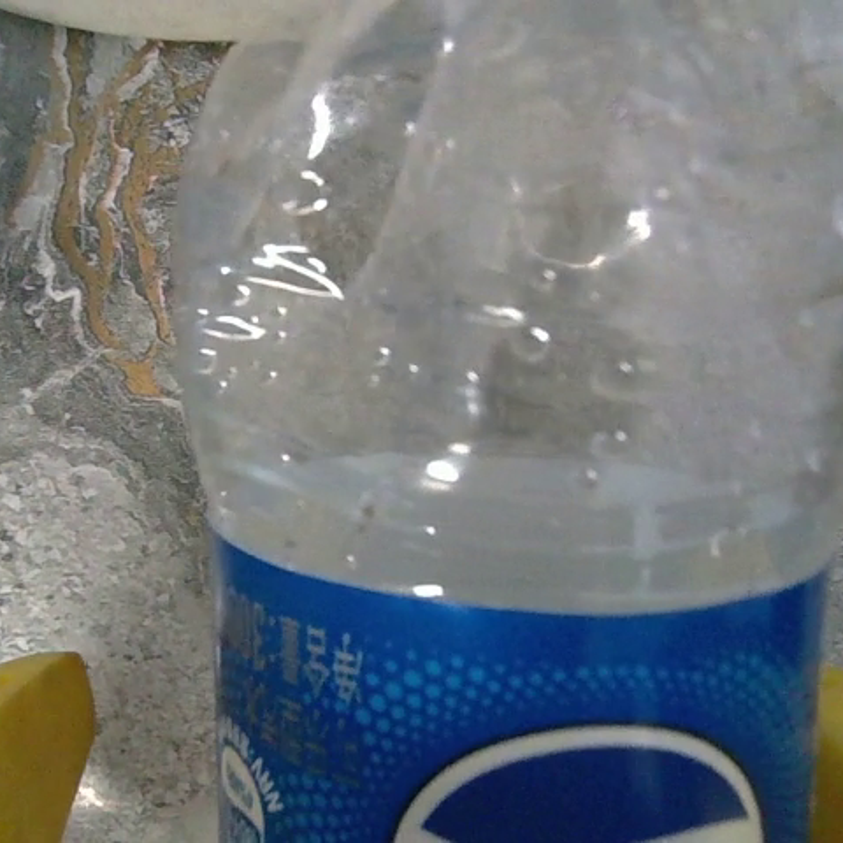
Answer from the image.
Counting pixel rows from the top of the image, which of the blue-labelled bottle at column 543, row 276 or the blue Pepsi label at column 387, row 719 has the lower row index? -> the blue-labelled bottle
Scanning the picture right to left like Arabic text, which would you reach first, the blue Pepsi label at column 387, row 719 or the blue-labelled bottle at column 543, row 276? -> the blue-labelled bottle
After an up-down flip of the picture, where would the blue-labelled bottle at column 543, row 276 sit relative to the blue Pepsi label at column 387, row 719: left or right? -> right
To set a cup down as far from the round cream-white bin at column 262, row 27 as possible, which side of the image should it go on, right or left? -> right
